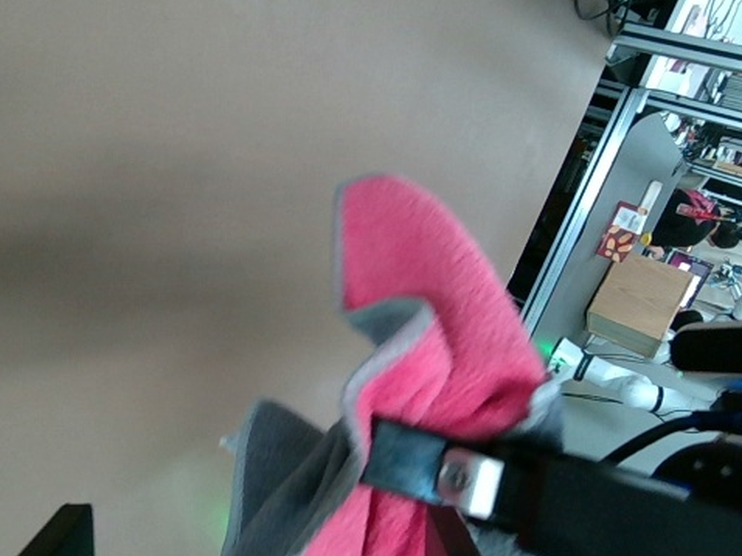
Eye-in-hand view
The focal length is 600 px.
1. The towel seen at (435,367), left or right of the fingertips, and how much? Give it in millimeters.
43 to the right
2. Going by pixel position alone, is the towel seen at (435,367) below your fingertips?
no
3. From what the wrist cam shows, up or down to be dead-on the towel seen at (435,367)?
up
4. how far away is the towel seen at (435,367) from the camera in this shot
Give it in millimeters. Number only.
146
